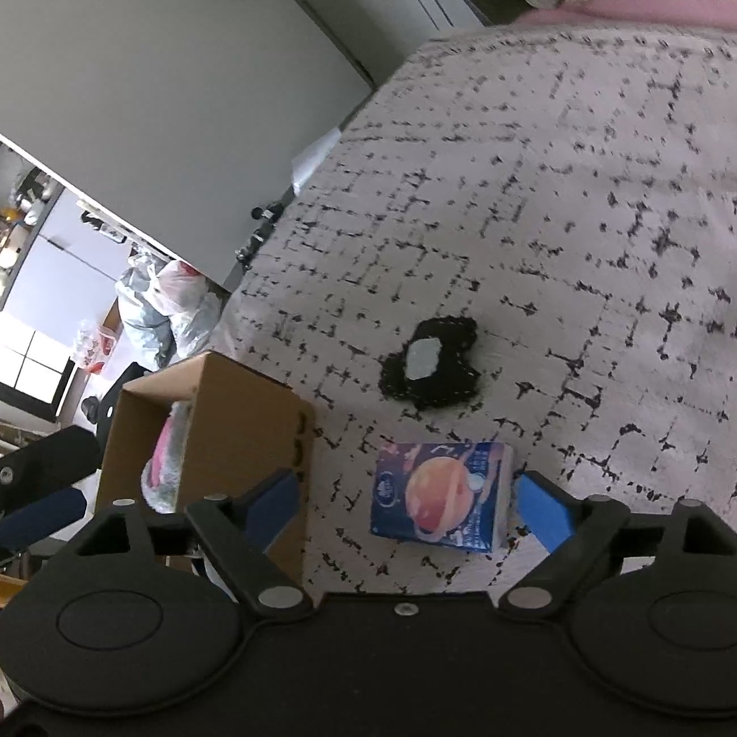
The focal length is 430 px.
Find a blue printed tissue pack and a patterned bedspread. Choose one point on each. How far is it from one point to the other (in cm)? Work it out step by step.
Blue printed tissue pack: pixel (433, 492), depth ≈ 18.5 cm
Patterned bedspread: pixel (632, 203), depth ≈ 19.9 cm
Gap across the image ≈ 18.8 cm
Depth gap = 19.9 − 18.5 = 1.4 cm
Total distance = √(gap across the image² + depth gap²) = √(18.8² + 1.4²) = 18.9 cm
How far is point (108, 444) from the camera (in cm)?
26.3
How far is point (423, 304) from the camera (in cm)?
26.0
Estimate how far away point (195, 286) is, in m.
1.160
